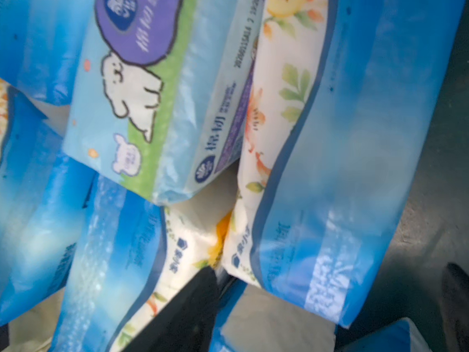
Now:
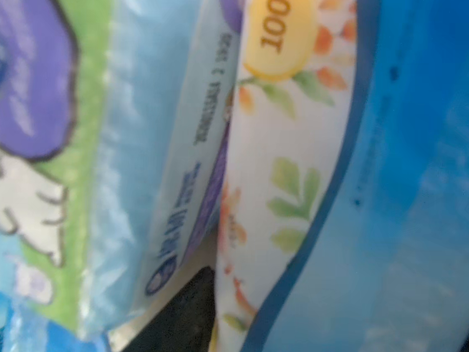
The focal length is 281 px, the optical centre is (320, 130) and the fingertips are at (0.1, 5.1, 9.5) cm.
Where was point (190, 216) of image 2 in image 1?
[226, 124]
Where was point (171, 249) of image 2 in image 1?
[213, 147]
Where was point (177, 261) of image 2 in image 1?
[214, 163]
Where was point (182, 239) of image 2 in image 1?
[219, 143]
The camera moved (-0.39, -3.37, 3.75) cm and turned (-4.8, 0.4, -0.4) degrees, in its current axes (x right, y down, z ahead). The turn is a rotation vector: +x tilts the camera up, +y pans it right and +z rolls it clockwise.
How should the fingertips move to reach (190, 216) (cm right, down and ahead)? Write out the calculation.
Match in image 1: (226, 124)
Lens distortion: small
With the camera's turn undone = (226, 124) rotated by (4.8, -0.4, 0.4) degrees = (223, 100)
Disparity in y = 100 - 216 = -116 px
Pixels from centre = 100 - 130 = -30 px
Depth = (focal length * move down - pixels from centre * move ahead) / disparity = (281 * (-3.37) - (-30) * 3.75) / (-116) = (-946.97 - (-112.5)) / (-116) = -834.47 / (-116) = 7.2 cm
Right of the camera = (x - centre x) * depth / focal length = (190 - 320) * 7.2 / 281 = -3.3 cm
Down from the camera = (y - centre y) * depth / focal length = (216 - 130) * 7.2 / 281 = 2.2 cm
From the fingertips = (right, down, depth) - fingertips = (-3.3, 2.2, 7.2) - (0.1, 5.1, 9.5) = (-3.4, -2.9, -2.3) cm
Would the fingertips close on that exact spot? no
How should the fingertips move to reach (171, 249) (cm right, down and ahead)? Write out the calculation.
Match in image 1: (213, 147)
Lens distortion: small
With the camera's turn undone = (213, 147) rotated by (4.8, -0.4, 0.4) degrees = (211, 123)
Disparity in y = 123 - 249 = -126 px
Pixels from centre = 123 - 130 = -7 px
Depth = (focal length * move down - pixels from centre * move ahead) / disparity = (281 * (-3.37) - (-7) * 3.75) / (-126) = (-946.97 - (-26.25)) / (-126) = -920.72 / (-126) = 7.3 cm
Right of the camera: about -3.9 cm
Down from the camera: about 2.9 cm
From the fingertips = (right, down, depth) - fingertips = (-3.9, 2.9, 7.3) - (0.1, 5.1, 9.5) = (-4.0, -2.2, -2.2) cm
Would the fingertips close on that exact spot? no
